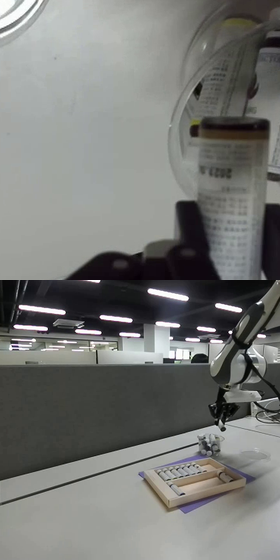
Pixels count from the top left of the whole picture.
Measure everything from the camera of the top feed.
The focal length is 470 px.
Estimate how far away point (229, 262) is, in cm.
15.8
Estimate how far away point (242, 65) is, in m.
0.215
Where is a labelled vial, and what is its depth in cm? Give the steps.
Position in the image: (231, 194)
Edges: (198, 205), (265, 208)
Span in the image = √((265 - 198)² + (208 - 205)²) = 67 px
Actual span ≈ 2.2 cm
Distance = focal length × actual span / span in the image = 470 × 2.2 / 67 = 15.4 cm
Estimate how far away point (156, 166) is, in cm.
31.5
